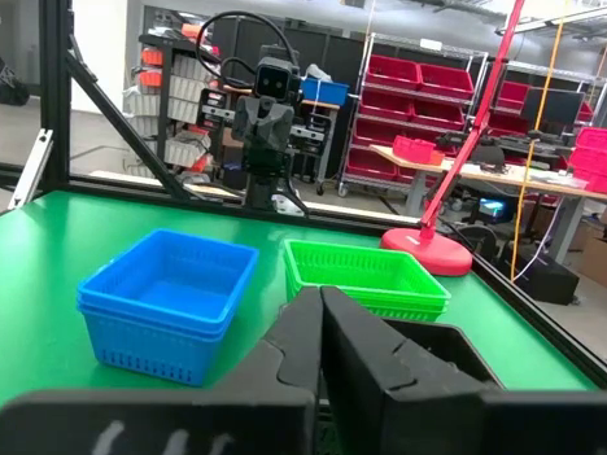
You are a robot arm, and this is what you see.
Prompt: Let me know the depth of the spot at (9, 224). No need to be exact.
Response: 54 cm

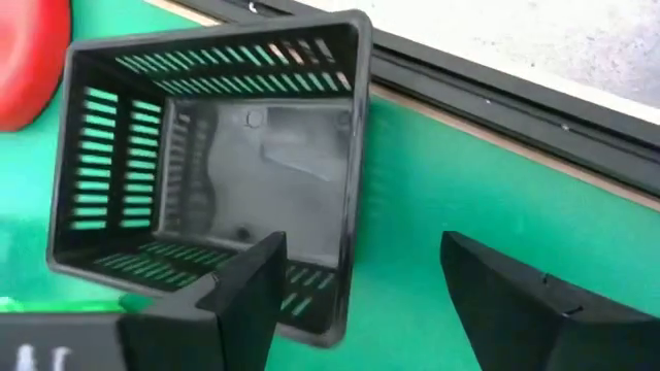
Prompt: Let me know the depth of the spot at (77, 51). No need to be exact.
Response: 16 cm

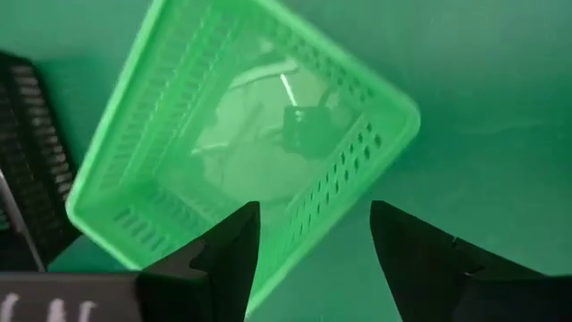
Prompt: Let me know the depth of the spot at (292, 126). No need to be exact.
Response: 17 cm

